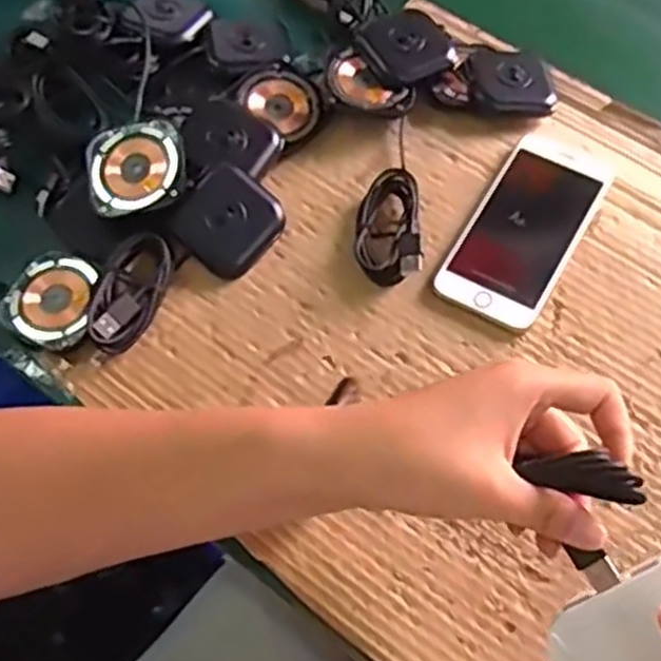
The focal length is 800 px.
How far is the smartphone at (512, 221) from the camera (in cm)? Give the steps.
Edge pixels: (568, 148), (474, 313)
True size across the line of sight ≈ 11.8 cm
Apparent size = √((568 - 474)² + (313 - 148)²) = 190 px
Distance = focal length × true size / apparent size = 800 × 11.8 / 190 = 49.7 cm
